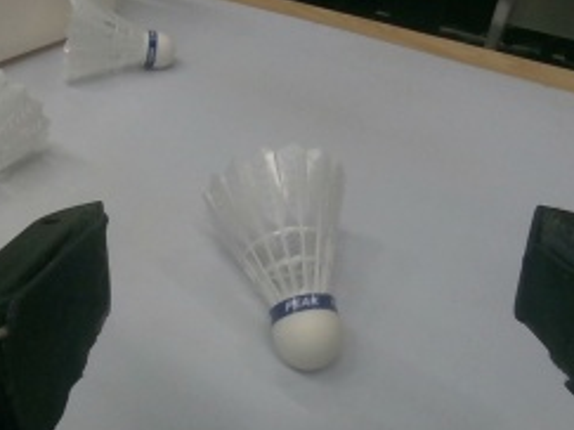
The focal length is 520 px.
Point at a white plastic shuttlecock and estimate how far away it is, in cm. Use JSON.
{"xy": [275, 199], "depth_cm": 20.1}
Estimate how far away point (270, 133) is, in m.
0.330
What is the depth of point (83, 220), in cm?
8.7
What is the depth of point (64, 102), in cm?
34.6
